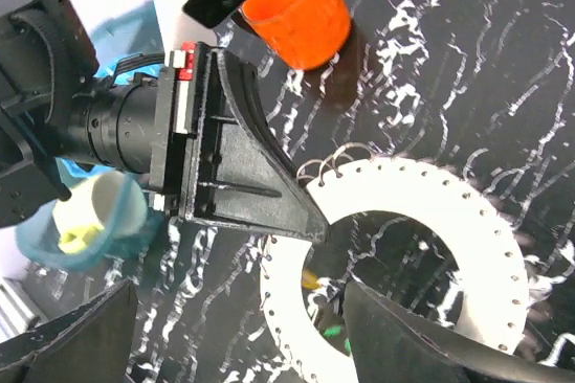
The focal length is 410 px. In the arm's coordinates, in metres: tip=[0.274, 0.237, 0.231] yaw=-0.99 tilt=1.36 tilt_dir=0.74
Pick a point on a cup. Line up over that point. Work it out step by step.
Cup: at (301, 19)
Going straight down, the gripper lands at: (416, 358)
Error right in the image ~ -0.025 m
Error up in the image ~ 0.301 m
Image right, in the arm's axes = (cos(yaw), sin(yaw)) = (cos(-0.99), sin(-0.99)) = (0.549, -0.836)
Image up, in the arm's axes = (-sin(yaw), cos(yaw)) = (0.836, 0.549)
Move = error right * image right + error up * image up = -0.025 * (0.549, -0.836) + 0.301 * (0.836, 0.549) = (0.238, 0.186) m
Goal = tip + move = (0.274, 0.237) + (0.238, 0.186) = (0.512, 0.423) m
Distance to move = sqrt(0.238**2 + 0.186**2) = 0.302 m
Lined up before moving (within 0.02 m)? 0.302 >= 0.02, so no
